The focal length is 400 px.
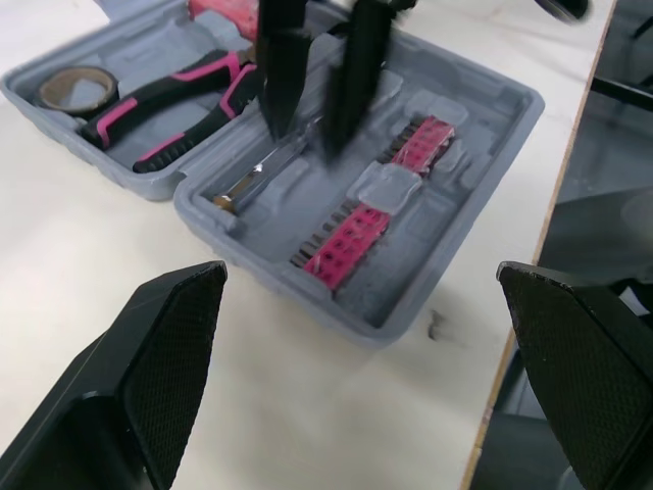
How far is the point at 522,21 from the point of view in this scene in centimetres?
33.8

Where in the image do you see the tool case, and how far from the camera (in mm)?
(465, 219), 191 mm

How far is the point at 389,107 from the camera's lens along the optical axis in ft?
0.78

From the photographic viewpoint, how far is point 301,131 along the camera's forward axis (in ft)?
0.72

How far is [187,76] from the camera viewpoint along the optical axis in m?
0.23

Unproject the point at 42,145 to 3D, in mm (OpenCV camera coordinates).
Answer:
(-151, -51, 213)

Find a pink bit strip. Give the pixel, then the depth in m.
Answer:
(356,231), 0.182 m

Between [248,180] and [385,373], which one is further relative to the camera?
[248,180]

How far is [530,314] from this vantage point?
0.295 ft

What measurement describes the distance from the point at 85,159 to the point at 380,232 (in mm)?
155

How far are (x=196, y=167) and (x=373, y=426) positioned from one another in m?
0.14

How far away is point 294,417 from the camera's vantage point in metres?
0.15

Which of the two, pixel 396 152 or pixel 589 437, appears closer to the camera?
pixel 589 437

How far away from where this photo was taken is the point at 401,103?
241 millimetres

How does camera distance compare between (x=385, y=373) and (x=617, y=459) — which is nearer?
(x=617, y=459)

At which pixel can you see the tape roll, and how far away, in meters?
(72,88), 0.227 meters

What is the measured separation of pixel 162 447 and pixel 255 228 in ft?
0.42

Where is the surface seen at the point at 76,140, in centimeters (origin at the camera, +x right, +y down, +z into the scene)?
(-12.3, -5.0, 19.7)

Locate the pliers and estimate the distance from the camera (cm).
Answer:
(174, 96), 22.8 cm

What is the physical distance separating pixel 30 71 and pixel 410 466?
275mm

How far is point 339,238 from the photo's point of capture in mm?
180
